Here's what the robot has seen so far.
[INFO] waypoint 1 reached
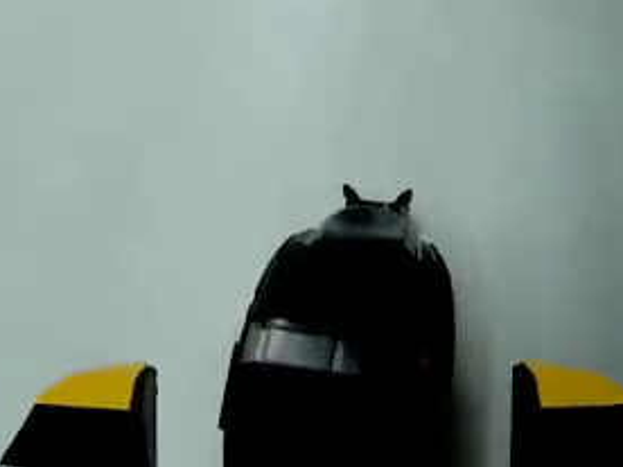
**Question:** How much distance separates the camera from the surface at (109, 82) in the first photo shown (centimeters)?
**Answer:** about 22.9cm

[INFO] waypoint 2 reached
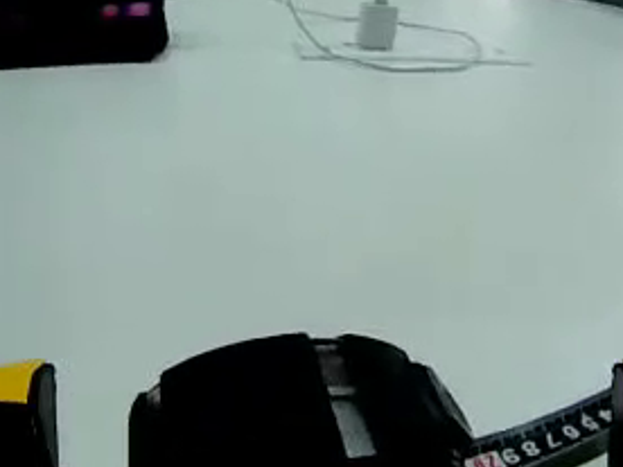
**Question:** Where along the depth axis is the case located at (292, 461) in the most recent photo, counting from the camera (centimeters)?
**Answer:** about 8.2cm

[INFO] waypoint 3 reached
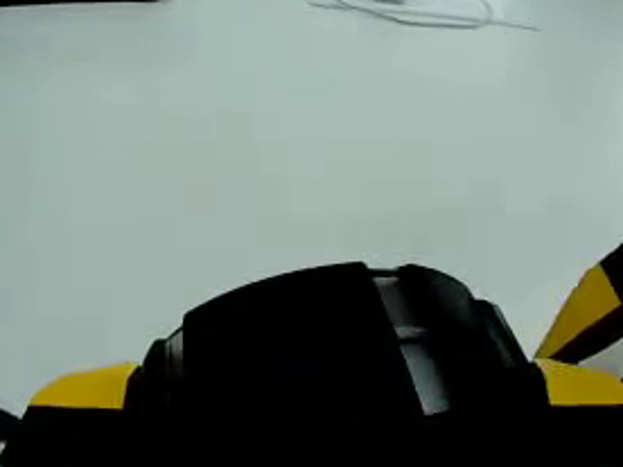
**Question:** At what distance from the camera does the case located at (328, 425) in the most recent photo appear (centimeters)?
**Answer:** about 7.6cm

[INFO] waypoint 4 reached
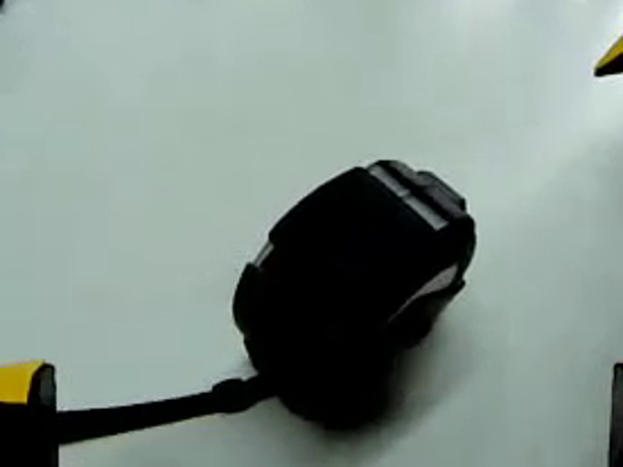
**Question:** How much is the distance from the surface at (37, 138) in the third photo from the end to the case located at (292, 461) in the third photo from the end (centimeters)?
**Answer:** about 34.4cm

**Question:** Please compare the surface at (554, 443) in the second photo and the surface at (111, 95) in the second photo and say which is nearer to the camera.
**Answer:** the surface at (554, 443) in the second photo

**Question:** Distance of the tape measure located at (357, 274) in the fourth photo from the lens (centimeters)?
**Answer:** about 13.0cm

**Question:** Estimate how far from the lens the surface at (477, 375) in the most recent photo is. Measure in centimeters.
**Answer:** about 20.8cm

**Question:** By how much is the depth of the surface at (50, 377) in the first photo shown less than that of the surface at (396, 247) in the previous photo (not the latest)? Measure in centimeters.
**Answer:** 4.3cm

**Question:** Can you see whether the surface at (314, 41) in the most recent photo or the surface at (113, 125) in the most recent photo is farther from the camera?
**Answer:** the surface at (314, 41) in the most recent photo

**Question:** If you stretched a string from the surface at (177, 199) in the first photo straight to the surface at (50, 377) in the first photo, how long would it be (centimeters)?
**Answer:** about 10.1cm

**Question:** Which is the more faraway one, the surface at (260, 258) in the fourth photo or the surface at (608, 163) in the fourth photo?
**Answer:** the surface at (608, 163) in the fourth photo

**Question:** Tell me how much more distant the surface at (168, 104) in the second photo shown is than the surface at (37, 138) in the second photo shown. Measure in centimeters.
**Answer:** about 5.8cm

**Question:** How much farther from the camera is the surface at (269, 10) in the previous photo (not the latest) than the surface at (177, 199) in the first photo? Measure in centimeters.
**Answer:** 23.4cm

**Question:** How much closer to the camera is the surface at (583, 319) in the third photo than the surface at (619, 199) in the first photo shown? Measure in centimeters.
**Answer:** 3.0cm

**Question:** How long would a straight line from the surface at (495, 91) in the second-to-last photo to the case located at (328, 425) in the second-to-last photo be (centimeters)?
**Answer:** about 36.2cm

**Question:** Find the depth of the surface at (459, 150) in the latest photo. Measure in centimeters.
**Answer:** about 31.9cm

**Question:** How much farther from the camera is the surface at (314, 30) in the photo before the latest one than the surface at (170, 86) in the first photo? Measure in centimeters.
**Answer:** 18.8cm

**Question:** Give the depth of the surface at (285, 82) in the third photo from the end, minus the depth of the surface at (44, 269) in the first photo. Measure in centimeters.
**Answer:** 24.0cm

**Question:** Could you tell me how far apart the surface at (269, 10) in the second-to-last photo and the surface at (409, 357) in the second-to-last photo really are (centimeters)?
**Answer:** about 43.6cm

